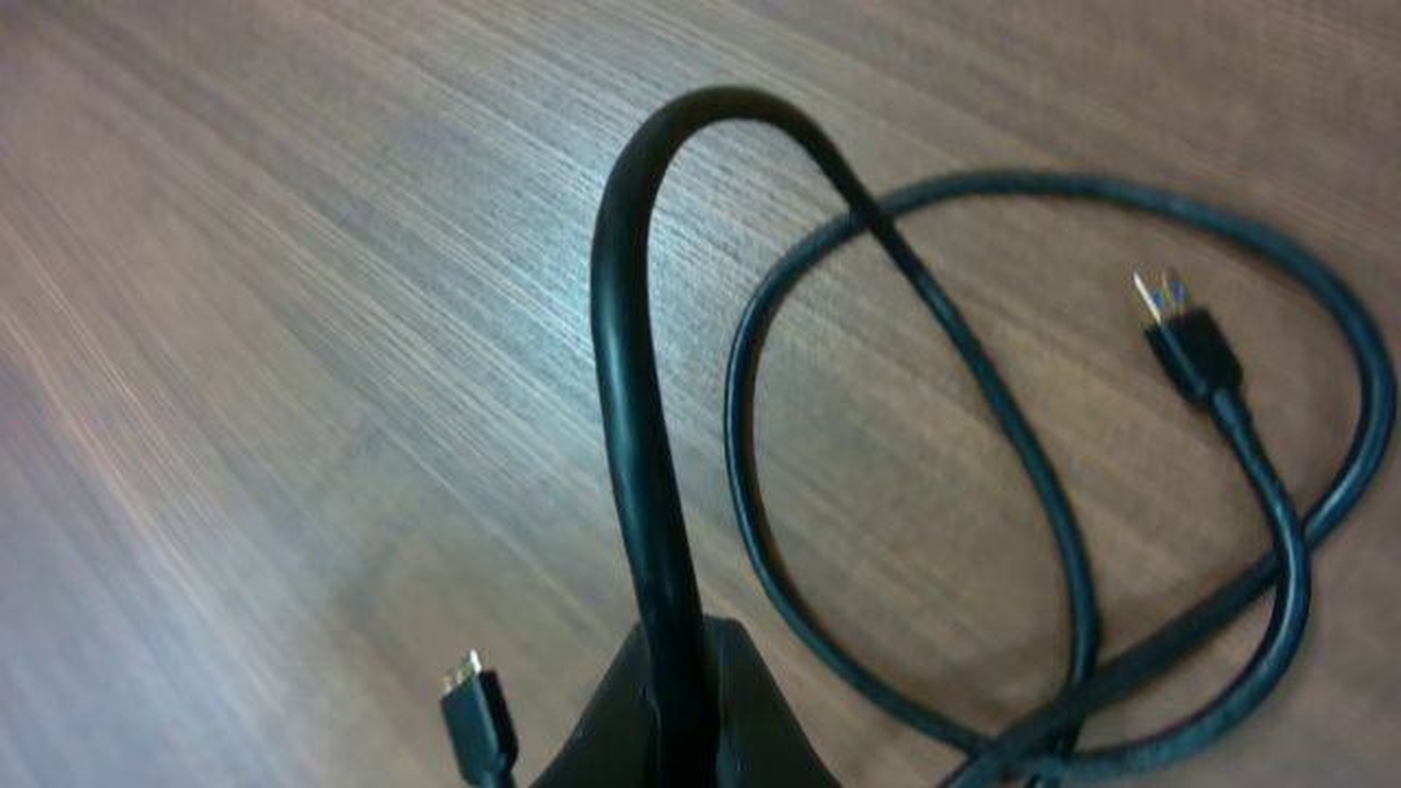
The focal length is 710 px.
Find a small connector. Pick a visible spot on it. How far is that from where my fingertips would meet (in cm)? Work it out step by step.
Where the fingertips would meet: at (691, 653), depth: about 9.5 cm
Small connector: at (1185, 335), depth: about 16.9 cm
Ahead = object depth - fingertip depth = 16.9 - 9.5 = 7.4 cm
Right of the fingertips: about 11.8 cm
Down from the fingertips: about -4.8 cm
Straight-line distance = sqrt(ahead^2 + right^2 + down^2) = sqrt(7.4^2 + 11.8^2 + (-4.8)^2) = 14.7 cm
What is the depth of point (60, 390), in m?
0.288
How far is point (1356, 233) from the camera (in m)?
0.167
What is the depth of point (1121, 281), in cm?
18.0
